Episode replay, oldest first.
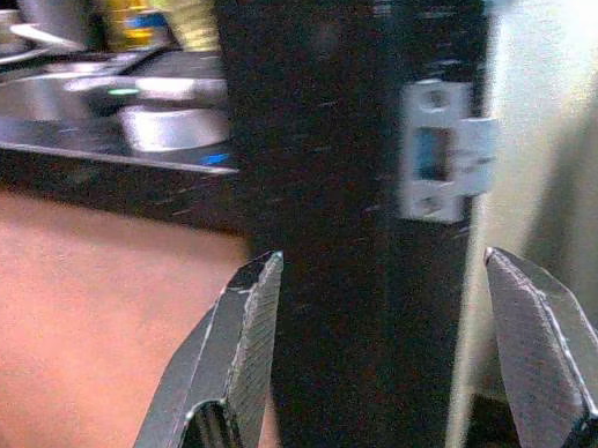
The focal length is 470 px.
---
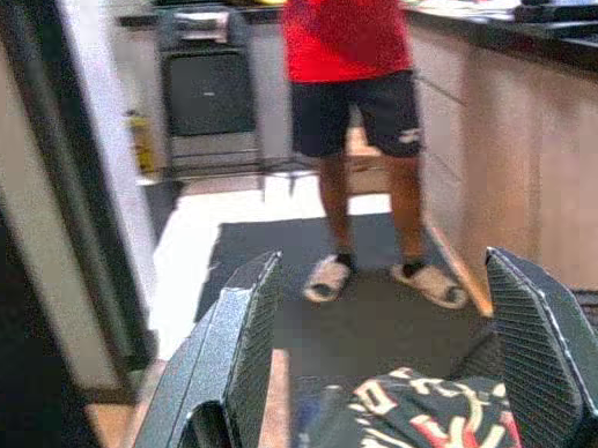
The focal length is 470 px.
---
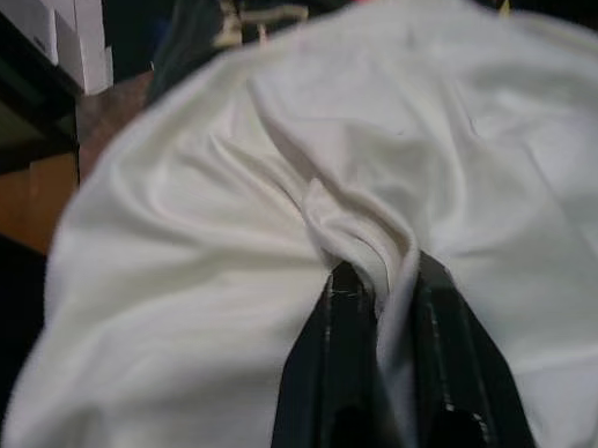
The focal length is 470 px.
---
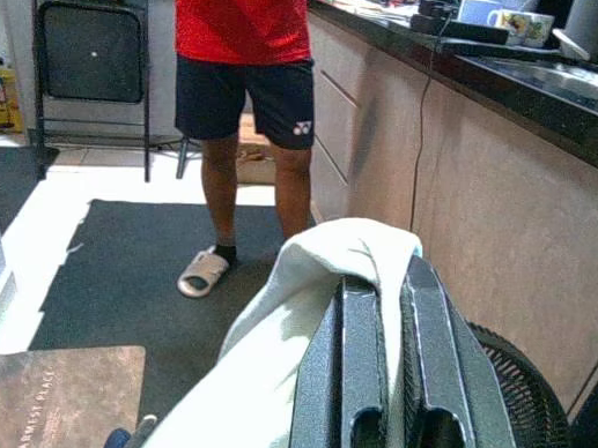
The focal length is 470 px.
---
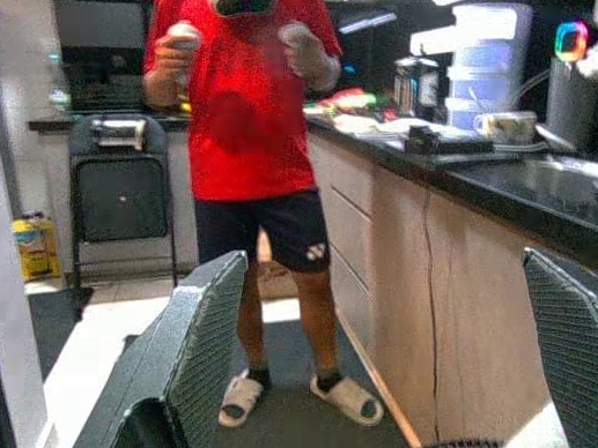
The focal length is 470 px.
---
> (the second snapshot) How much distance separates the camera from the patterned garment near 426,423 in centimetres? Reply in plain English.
45 centimeters from the camera.
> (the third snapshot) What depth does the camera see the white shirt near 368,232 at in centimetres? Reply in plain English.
It's roughly 11 centimeters from the lens.
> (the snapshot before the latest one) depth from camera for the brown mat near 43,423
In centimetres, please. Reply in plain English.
The depth is 99 centimeters.
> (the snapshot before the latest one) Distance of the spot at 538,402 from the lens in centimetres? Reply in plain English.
I'd estimate 53 centimeters.
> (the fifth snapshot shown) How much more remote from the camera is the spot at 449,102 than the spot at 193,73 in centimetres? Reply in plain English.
My estimate is 30 centimeters.
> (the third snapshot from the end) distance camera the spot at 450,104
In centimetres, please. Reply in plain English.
I'd estimate 14 centimeters.
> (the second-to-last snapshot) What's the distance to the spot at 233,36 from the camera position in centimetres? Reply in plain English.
Close to 108 centimeters.
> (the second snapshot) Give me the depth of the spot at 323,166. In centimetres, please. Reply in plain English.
Maybe 136 centimeters.
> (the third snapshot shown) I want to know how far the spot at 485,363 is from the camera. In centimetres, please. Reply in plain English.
Estimated at 8 centimeters.
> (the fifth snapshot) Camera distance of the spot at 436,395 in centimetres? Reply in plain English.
Around 106 centimeters.
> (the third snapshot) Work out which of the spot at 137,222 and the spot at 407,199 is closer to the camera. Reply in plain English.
Looks like the spot at 407,199.
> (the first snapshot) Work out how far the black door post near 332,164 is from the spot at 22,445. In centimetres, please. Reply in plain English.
About 96 centimeters, straight-line.
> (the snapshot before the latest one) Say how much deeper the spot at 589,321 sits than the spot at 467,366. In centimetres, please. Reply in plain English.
Looks like 50 centimeters.
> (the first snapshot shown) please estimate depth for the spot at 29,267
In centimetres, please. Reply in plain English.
It's 57 centimeters away.
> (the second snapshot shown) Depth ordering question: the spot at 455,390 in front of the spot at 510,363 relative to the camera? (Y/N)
N
